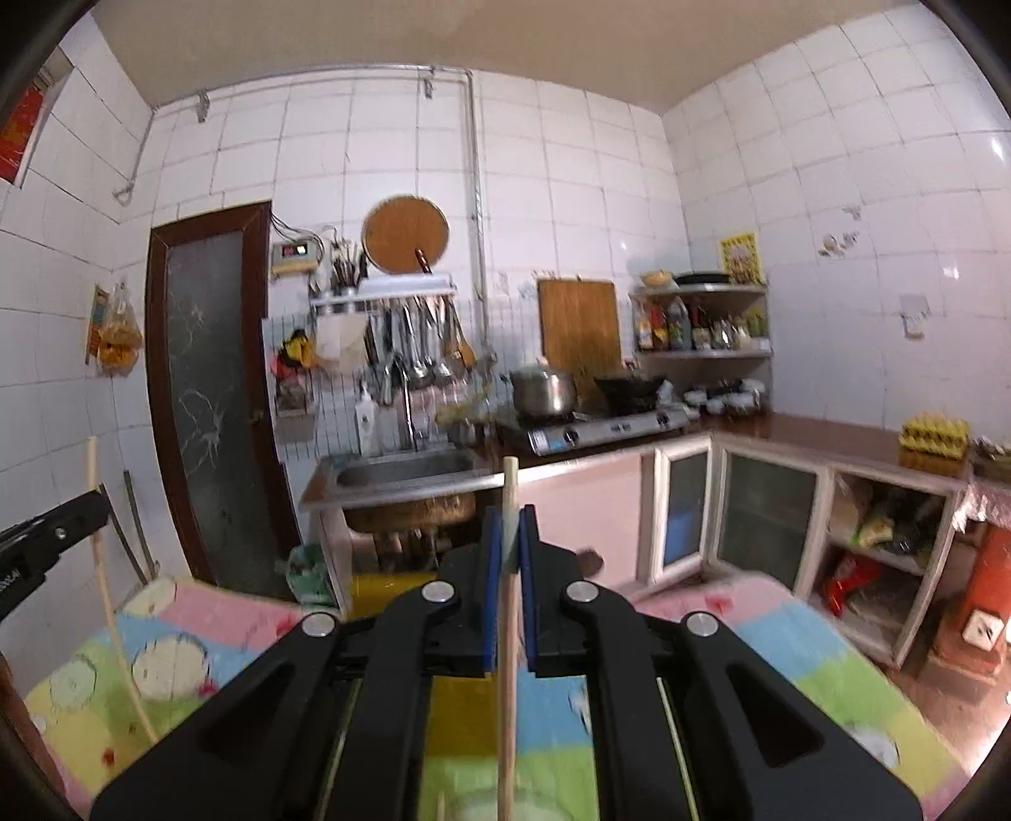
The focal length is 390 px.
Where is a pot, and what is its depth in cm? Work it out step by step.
Position in the image: (542, 391)
Edges: (513, 393), (574, 384)
Size in the image = √((574 − 513)² + (393 − 384)²) = 62 px
True size ≈ 22.6 cm
Depth = focal length × true size / size in the image = 390 × 22.6 / 62 = 142.2 cm
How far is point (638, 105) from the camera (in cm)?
183.9
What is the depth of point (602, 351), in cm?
187.5
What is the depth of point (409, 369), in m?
1.48
